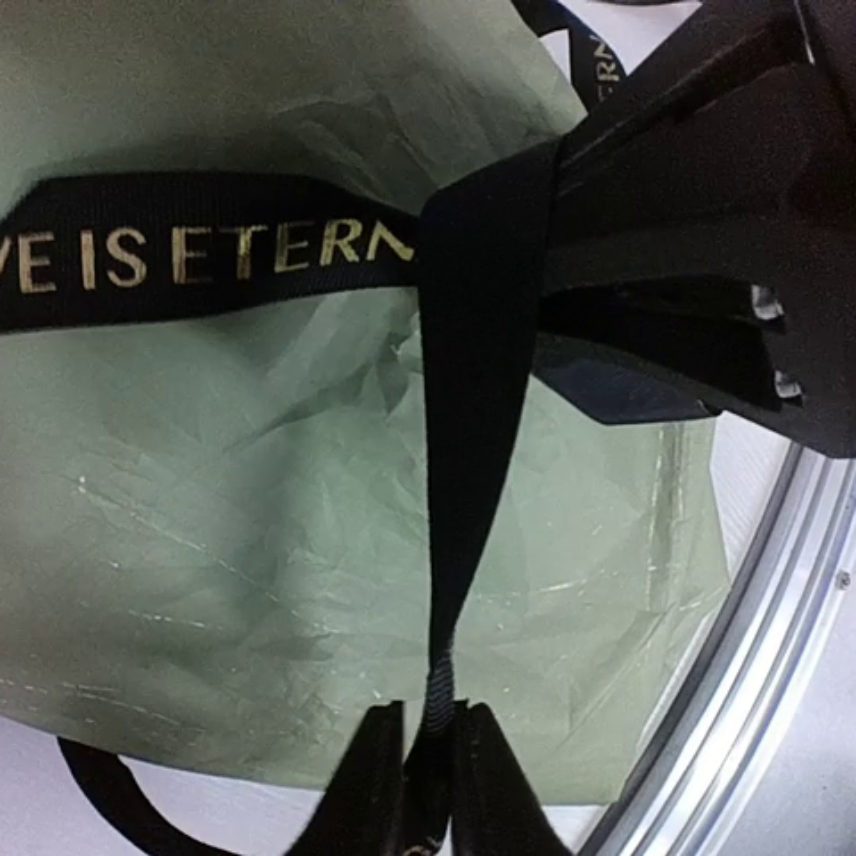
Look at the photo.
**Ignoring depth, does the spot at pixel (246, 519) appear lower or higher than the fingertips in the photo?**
higher

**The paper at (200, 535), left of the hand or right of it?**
left

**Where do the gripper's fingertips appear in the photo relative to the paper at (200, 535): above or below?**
below

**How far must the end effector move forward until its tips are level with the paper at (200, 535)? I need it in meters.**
0.026

